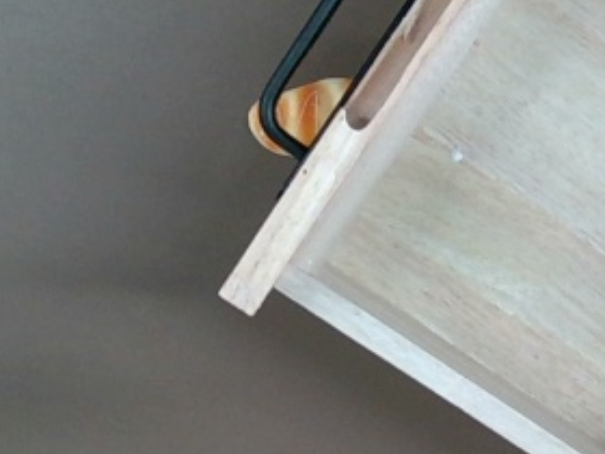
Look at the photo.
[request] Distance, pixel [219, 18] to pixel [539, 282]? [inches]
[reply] 12.6 inches
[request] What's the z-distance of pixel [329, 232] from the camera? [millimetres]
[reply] 383 millimetres
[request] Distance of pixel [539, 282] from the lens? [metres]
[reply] 0.431 metres
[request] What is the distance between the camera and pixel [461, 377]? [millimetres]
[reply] 376 millimetres
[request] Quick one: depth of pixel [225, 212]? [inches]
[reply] 25.2 inches
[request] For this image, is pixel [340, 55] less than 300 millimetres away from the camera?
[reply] No
